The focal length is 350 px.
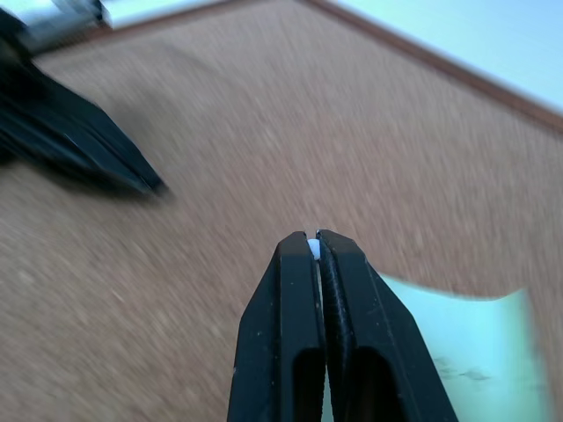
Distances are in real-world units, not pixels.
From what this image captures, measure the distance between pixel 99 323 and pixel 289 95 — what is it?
151 millimetres

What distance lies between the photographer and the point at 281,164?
163 mm

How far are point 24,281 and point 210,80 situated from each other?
0.15 m

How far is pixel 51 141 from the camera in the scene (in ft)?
0.43

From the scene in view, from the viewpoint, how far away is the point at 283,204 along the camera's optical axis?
14.7cm

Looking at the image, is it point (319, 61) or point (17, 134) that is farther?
point (319, 61)

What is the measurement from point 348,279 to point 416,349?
0.02 m

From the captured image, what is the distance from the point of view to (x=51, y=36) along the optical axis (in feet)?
0.47

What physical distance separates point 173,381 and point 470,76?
23.1 cm

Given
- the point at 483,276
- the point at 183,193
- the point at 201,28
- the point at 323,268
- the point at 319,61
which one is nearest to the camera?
the point at 323,268

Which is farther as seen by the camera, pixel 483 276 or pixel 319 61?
pixel 319 61

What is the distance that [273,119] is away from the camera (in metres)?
0.18

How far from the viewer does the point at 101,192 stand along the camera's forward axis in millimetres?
152

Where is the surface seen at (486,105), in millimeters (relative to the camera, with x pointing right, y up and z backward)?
(119, 61, -194)

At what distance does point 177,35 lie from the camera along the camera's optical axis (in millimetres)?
252

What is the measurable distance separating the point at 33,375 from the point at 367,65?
0.23 metres

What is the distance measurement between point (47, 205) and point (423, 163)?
17.0 centimetres

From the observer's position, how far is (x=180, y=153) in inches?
6.62

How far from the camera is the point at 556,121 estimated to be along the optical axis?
181 mm

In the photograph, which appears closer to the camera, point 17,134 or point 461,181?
point 17,134

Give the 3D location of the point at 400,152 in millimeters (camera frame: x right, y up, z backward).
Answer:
(61, 29, -168)

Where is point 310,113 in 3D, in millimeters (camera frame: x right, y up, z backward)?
(19, 54, -188)

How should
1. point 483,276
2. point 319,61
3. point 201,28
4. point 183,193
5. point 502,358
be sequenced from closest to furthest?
point 502,358 < point 483,276 < point 183,193 < point 319,61 < point 201,28
